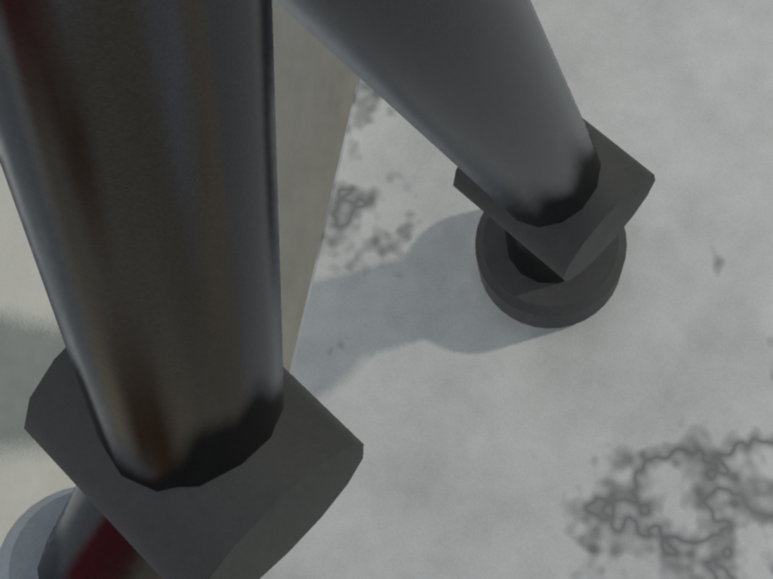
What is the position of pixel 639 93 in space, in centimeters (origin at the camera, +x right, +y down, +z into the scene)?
(13.5, -10.4, 57.7)

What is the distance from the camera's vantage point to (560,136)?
0.321 metres

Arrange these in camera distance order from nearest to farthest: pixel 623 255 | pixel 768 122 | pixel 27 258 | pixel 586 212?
pixel 586 212 < pixel 27 258 < pixel 623 255 < pixel 768 122

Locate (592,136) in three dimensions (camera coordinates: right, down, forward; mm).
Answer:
(82, -61, 430)

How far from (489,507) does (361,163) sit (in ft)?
0.641

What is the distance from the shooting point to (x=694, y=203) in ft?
1.830

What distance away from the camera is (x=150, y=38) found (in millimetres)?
130

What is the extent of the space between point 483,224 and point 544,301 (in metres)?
0.050

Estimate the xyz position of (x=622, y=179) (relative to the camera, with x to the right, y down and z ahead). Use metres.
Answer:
(0.091, -0.043, 0.419)

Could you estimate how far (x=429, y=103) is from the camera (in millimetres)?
241

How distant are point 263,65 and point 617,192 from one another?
28.2 centimetres

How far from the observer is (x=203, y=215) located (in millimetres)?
161

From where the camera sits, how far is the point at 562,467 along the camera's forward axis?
53.3 centimetres

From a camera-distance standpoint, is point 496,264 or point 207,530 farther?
point 496,264

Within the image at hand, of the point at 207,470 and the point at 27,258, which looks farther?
the point at 27,258

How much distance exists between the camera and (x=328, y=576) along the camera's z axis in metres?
0.535

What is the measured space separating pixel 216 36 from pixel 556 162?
213 mm

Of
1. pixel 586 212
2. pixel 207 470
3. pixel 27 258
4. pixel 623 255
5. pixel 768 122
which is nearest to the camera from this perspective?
pixel 207 470

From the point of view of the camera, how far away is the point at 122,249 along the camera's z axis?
16.3cm

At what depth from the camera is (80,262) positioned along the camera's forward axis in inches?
6.61

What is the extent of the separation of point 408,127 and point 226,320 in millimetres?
415

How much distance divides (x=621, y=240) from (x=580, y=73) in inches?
4.38

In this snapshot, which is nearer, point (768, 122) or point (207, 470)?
point (207, 470)
